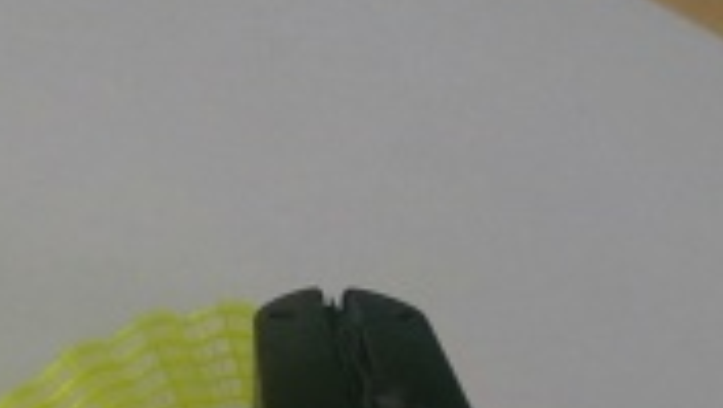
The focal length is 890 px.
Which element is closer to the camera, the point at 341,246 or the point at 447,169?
the point at 341,246

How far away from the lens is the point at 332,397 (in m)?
0.086

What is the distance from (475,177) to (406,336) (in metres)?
0.185

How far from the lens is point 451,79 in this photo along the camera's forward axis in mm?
312

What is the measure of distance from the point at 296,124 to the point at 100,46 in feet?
0.231

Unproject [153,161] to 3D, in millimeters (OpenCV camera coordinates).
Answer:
(-61, -13, 259)

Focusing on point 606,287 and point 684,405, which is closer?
point 684,405

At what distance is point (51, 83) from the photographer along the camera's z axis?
0.273 meters

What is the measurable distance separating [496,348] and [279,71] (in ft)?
0.393

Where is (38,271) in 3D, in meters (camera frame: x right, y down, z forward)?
(-0.084, 0.017, 0.224)

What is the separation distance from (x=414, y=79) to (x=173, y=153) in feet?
0.293

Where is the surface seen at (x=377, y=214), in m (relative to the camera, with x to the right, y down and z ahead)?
(0.004, 0.003, 0.263)

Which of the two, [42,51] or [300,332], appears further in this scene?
[42,51]

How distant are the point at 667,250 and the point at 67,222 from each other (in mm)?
174

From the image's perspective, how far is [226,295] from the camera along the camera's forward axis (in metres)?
0.231

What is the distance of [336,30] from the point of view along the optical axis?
1.046 ft

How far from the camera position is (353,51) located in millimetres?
312

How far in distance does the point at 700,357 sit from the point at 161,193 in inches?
6.10

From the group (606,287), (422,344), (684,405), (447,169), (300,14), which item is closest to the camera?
(422,344)

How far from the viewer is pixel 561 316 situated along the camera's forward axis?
0.249 metres

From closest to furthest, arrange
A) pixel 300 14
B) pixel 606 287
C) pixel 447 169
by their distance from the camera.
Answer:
pixel 606 287 → pixel 447 169 → pixel 300 14

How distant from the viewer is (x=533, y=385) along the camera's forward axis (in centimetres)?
23.1

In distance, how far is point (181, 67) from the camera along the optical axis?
0.290 metres
